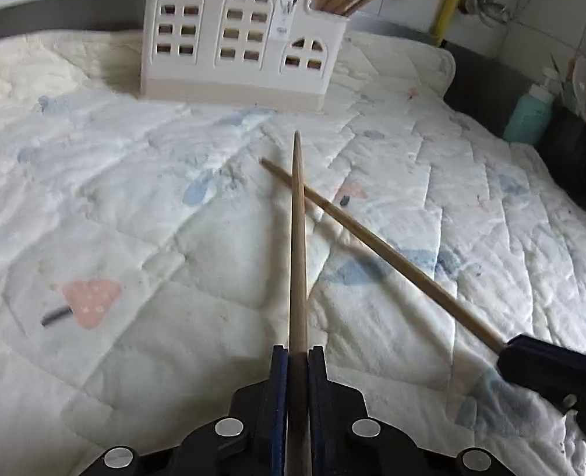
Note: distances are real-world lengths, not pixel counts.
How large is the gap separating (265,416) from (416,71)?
0.566 metres

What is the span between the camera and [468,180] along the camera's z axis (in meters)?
0.313

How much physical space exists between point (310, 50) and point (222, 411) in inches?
12.37

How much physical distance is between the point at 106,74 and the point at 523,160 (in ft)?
1.728

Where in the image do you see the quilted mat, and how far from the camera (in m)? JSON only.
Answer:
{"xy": [64, 216], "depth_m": 0.168}

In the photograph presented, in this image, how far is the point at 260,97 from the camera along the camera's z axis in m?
0.331

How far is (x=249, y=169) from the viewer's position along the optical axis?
0.238 metres

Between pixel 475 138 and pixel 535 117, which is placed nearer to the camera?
pixel 475 138

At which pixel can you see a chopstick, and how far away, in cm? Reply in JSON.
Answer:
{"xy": [297, 251], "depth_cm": 16.4}

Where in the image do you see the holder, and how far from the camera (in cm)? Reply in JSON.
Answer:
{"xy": [239, 47], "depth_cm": 29.6}

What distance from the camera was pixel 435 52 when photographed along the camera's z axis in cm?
49.1

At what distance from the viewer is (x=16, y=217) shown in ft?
0.522

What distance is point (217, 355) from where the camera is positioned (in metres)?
0.129

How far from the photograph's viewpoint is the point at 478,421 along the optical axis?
0.408 ft

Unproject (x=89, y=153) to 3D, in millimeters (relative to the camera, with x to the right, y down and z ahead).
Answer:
(-143, -62, 220)

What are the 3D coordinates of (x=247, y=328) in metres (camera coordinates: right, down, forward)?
(-0.019, 0.036, 0.141)

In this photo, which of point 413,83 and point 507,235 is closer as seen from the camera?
point 507,235

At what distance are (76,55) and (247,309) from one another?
0.349 meters

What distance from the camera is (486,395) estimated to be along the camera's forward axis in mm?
135

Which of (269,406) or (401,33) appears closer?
(269,406)
